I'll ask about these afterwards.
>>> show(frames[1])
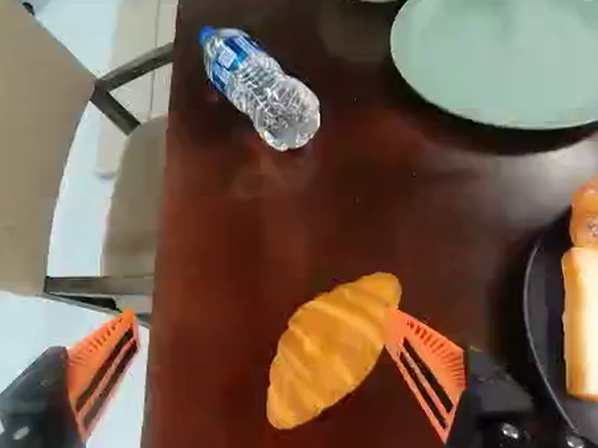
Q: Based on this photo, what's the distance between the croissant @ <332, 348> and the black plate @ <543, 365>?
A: Approx. 15.3 centimeters
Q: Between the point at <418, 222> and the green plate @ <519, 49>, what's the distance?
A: Approx. 25.0 centimeters
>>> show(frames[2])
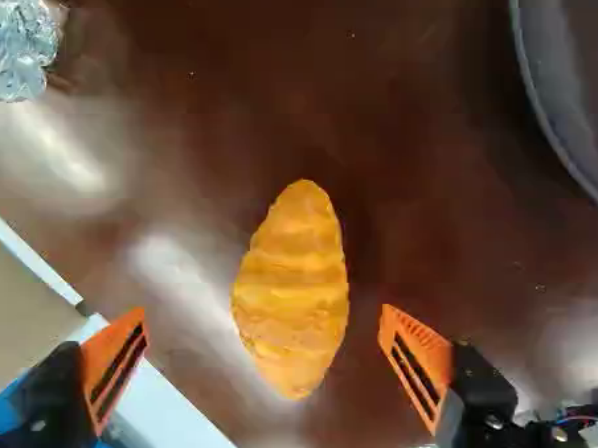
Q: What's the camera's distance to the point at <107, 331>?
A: Approx. 13.9 centimeters
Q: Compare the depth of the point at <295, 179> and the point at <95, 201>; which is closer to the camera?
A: The point at <295, 179>
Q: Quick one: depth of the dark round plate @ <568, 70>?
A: Approx. 13.8 centimeters
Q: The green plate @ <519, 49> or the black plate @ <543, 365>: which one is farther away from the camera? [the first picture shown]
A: The green plate
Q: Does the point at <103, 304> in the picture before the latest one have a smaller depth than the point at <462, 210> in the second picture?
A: Nope
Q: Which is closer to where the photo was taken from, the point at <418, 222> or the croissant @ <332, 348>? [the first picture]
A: The croissant @ <332, 348>
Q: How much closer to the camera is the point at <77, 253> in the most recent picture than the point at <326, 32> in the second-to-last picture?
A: 20.8 centimeters
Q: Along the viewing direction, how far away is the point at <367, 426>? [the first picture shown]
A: Approx. 22.5 centimeters
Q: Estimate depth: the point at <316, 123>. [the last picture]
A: Approx. 16.7 centimeters
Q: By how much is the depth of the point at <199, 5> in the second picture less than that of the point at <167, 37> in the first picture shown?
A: 147.5 centimeters
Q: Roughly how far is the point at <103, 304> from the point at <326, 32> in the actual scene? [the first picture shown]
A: Approx. 56.9 centimeters
